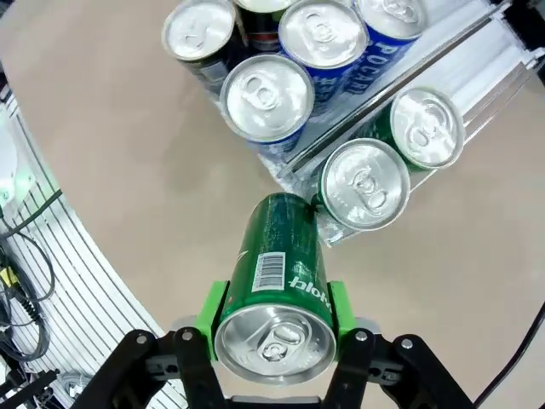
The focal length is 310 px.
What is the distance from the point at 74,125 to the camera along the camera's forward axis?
1.057 feet

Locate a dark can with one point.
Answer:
[266, 6]

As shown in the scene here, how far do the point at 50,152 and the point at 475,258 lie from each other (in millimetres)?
551

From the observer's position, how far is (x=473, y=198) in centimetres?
29.5

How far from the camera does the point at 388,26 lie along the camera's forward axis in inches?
6.11

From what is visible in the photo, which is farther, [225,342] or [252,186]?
[252,186]

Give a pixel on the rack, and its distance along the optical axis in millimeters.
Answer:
(502, 69), 269 millimeters

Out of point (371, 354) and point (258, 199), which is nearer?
point (371, 354)

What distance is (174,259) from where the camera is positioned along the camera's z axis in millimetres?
328

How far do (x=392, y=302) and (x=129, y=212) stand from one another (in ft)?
1.035

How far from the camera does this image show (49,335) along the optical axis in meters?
0.506

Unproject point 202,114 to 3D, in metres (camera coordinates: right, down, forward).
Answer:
(-0.074, -0.103, 0.310)

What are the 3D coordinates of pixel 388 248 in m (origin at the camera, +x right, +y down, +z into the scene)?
(0.125, 0.039, 0.308)

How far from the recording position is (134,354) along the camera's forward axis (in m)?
0.090

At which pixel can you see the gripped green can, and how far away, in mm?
(277, 282), 112 mm

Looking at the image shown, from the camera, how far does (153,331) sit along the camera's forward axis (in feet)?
1.591

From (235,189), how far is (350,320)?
0.225 meters

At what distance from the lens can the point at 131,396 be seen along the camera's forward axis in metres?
0.083

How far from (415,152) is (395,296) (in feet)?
0.682

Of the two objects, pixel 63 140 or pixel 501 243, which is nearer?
pixel 501 243
